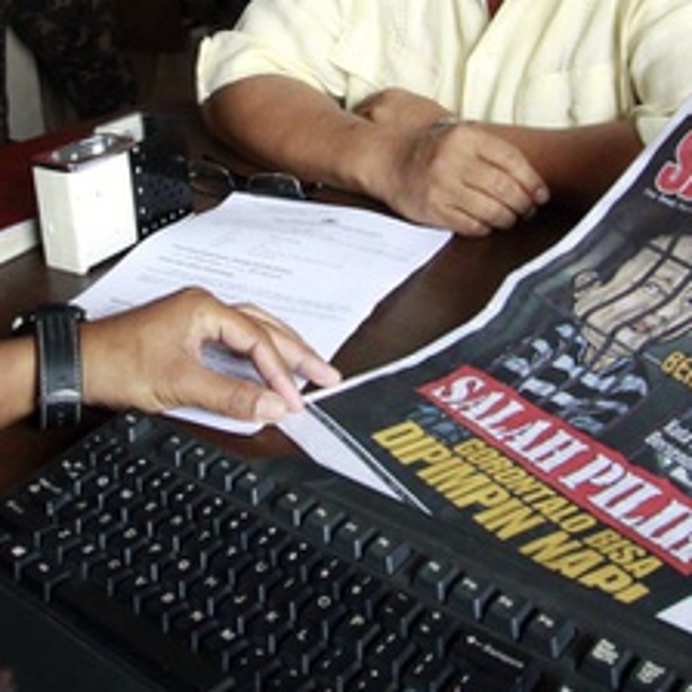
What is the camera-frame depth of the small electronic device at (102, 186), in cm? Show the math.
Edges: (37, 232), (187, 163)
Physical span across the view ≈ 13.3 cm
Span in the image = √((187 − 37)² + (232 − 163)²) = 165 px
Focal length ≈ 1210 px
Depth = focal length × physical span ÷ span in the image = 1210 × 13.3 ÷ 165 = 97.5 cm
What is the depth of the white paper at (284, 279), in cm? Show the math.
Edges: (74, 303), (447, 234)
Physical span across the view ≈ 30.0 cm
Span in the image = √((447 − 74)² + (303 − 234)²) = 379 px
Depth = focal length × physical span ÷ span in the image = 1210 × 30.0 ÷ 379 = 95.8 cm
